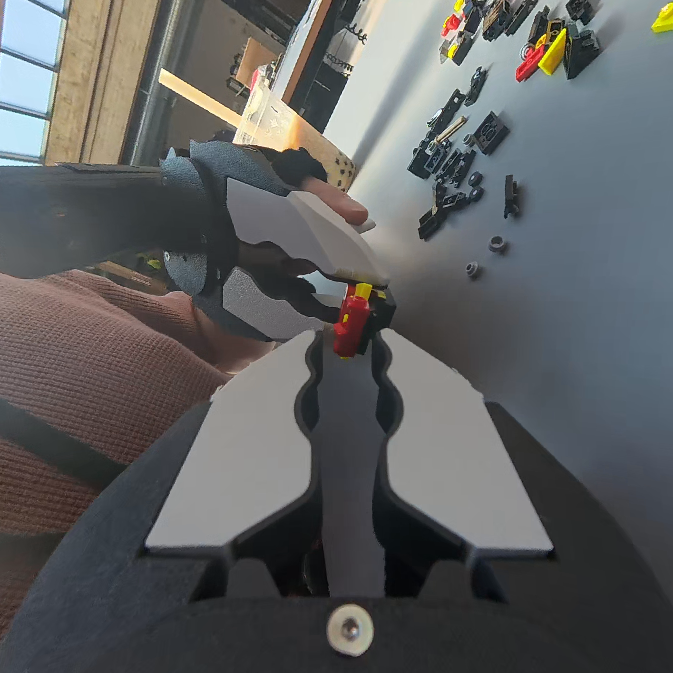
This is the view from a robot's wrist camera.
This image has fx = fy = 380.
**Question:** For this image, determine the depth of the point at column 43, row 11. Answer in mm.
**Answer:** Close to 5404mm.

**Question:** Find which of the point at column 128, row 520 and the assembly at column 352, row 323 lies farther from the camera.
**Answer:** Looks like the assembly at column 352, row 323.

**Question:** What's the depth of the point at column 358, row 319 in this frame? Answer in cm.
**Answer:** 13.7cm or so.

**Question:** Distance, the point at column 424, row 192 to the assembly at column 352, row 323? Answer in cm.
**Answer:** Estimated: 17.6cm.

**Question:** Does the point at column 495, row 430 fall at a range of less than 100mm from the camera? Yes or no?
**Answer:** Yes

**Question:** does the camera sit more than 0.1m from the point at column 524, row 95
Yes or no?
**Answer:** Yes

